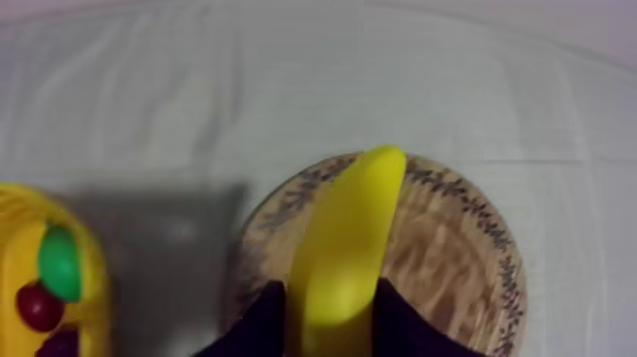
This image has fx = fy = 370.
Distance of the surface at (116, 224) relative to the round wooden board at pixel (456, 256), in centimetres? I'd say 35 centimetres.
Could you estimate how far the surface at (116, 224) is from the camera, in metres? Its depth is about 0.33 metres.
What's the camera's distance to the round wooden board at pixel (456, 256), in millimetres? It's about 362 millimetres away.
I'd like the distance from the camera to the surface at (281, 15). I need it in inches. That's 16 inches.
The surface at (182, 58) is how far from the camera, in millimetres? Roughly 384 millimetres.
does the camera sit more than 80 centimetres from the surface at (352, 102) no
